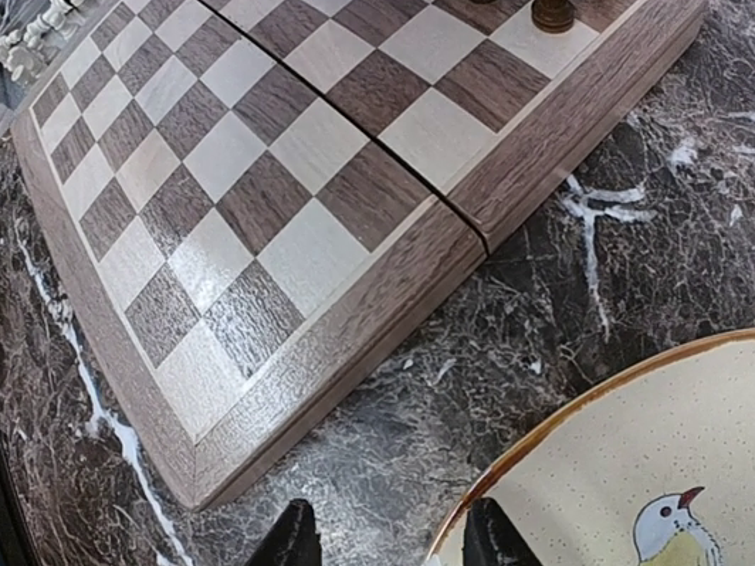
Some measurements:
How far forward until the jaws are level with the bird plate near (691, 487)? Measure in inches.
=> 0.8 in
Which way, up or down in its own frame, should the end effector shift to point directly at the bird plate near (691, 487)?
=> down
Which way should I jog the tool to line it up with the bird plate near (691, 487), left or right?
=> right
